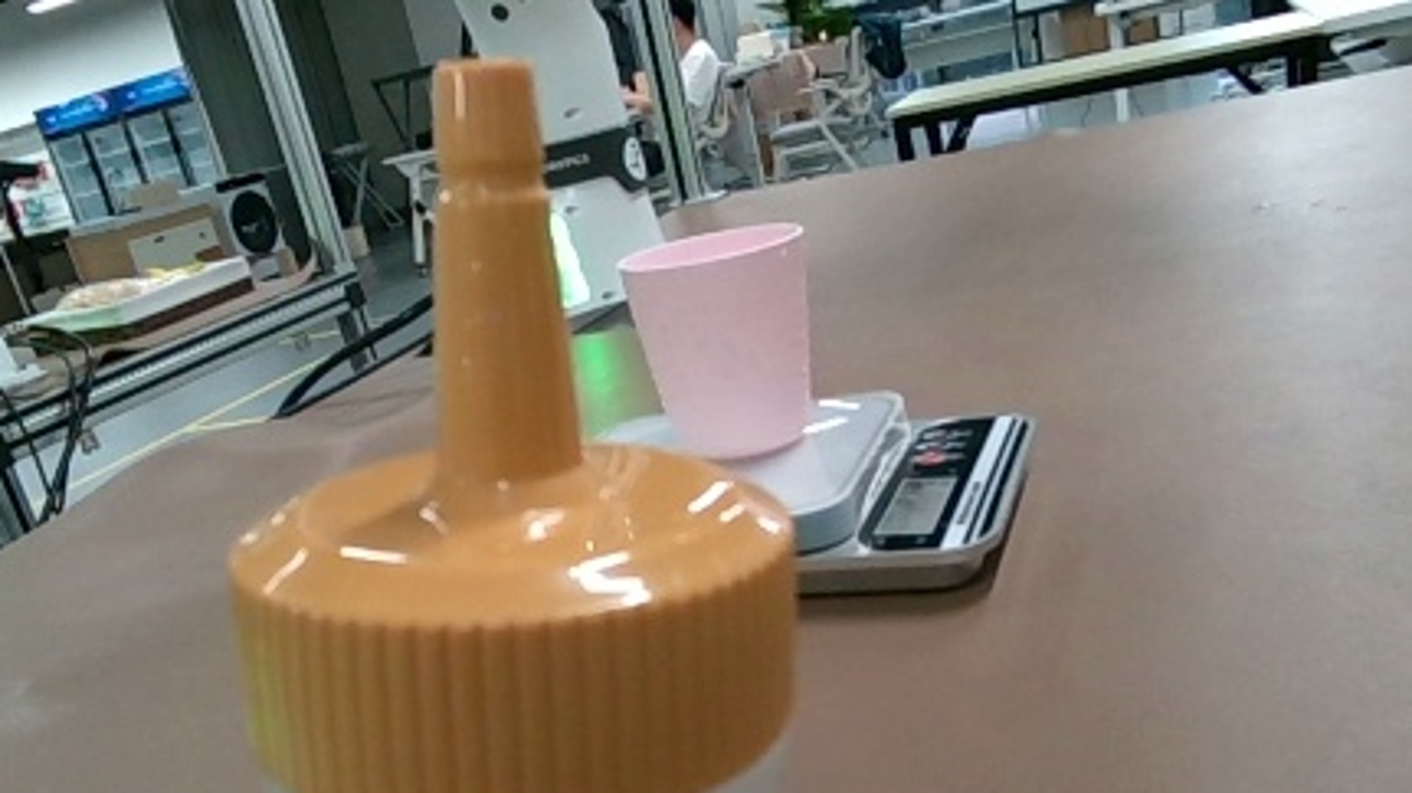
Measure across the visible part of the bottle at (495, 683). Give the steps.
Physical size ≈ 4.1 cm
Edge pixels: (247, 683), (794, 683)
Size in the image = 794 − 247 = 547 px
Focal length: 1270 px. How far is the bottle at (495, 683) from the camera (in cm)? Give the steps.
Distance from the camera = focal length × physical size ÷ size in the image = 1270 × 4.1 ÷ 547 = 9.5 cm
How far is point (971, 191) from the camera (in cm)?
129.9
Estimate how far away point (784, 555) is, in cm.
9.7
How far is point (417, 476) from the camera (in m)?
0.100
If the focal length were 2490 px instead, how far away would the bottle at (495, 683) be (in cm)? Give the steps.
Distance from the camera = focal length × physical size ÷ size in the image = 2490 × 4.1 ÷ 547 = 18.7 cm
